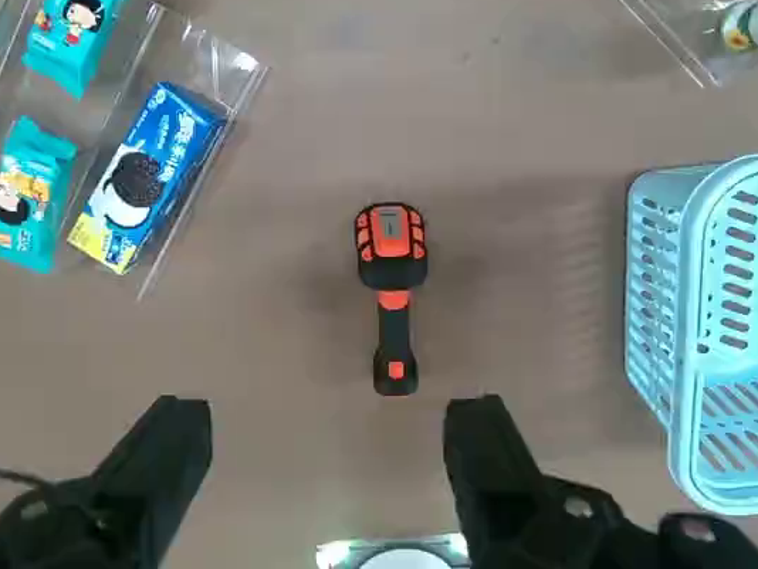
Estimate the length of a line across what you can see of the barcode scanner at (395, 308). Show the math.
Physical span ≈ 20.2 cm
Edges: (387, 204), (403, 394)
Span in the image = √((403 - 387)² + (394 - 204)²) = 191 px
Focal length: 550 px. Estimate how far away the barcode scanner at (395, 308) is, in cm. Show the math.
Distance from the camera = focal length × physical span / span in the image = 550 × 20.2 / 191 = 58.2 cm
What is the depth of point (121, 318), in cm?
63.0
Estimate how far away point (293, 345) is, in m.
0.640
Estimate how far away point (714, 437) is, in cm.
56.7
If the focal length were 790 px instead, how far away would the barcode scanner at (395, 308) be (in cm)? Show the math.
Distance from the camera = focal length × physical span / span in the image = 790 × 20.2 / 191 = 83.5 cm
